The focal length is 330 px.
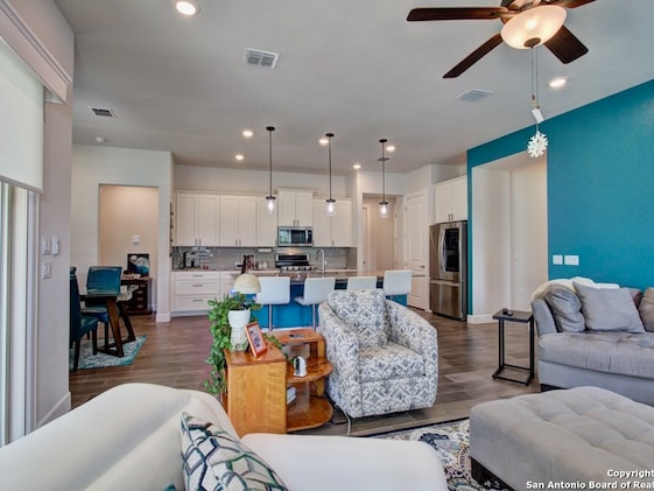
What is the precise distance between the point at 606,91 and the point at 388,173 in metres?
3.80

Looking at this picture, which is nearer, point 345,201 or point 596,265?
point 596,265

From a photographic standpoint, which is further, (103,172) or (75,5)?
(103,172)

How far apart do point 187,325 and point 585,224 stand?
563 cm

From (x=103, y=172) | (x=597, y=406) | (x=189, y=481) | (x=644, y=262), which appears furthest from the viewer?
(x=103, y=172)

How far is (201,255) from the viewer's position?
6.54m

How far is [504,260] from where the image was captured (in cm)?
593

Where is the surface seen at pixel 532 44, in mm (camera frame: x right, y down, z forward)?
(1228, -1205, 2061)

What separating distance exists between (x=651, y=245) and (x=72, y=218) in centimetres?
742

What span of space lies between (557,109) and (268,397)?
455 cm

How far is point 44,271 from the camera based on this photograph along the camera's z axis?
2073 millimetres

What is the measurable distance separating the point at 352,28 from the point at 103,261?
6244mm

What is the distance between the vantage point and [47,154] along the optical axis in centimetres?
209

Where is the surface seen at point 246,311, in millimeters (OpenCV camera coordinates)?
(-509, 418, 2067)

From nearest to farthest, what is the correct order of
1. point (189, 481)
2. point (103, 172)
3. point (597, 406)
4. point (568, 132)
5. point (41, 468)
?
point (41, 468), point (189, 481), point (597, 406), point (568, 132), point (103, 172)

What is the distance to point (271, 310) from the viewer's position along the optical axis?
13.2 feet

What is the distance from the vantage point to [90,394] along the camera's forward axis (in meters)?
2.69

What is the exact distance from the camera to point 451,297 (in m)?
5.91

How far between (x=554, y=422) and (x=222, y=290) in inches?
215

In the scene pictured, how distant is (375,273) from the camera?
502cm

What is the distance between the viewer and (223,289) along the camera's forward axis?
6.15 metres

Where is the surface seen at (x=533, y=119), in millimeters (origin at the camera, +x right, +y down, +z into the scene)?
(2640, -1617, 4404)

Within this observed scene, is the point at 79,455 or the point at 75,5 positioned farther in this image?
the point at 75,5
